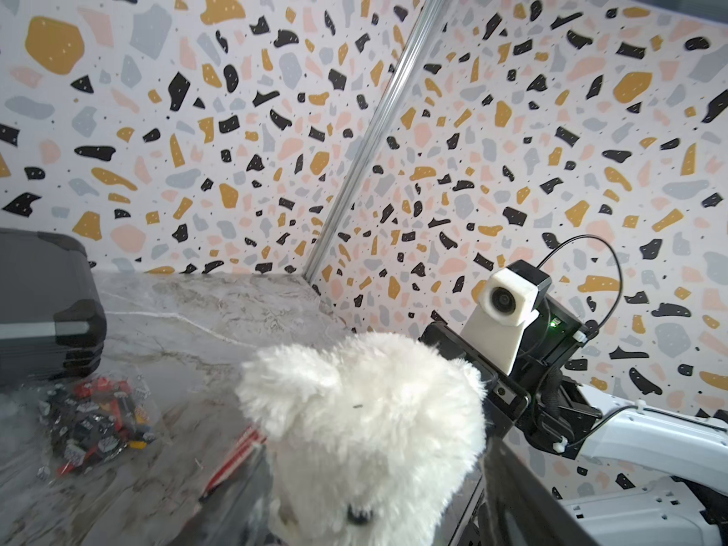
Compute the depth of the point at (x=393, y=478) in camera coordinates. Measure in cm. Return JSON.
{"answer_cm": 12.9}
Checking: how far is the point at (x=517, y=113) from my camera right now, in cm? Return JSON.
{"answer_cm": 75.0}
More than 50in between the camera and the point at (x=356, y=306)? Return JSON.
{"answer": false}
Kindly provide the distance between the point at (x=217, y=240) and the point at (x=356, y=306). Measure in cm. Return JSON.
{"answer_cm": 42.1}
